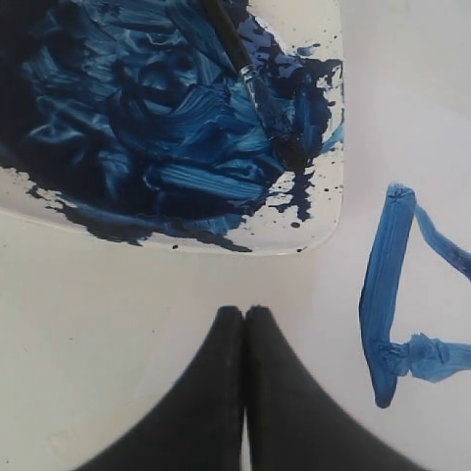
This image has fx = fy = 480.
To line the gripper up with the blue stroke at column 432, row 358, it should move 0.110 m to the right and 0.106 m down.
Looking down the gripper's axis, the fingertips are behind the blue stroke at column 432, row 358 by 0.134 m.
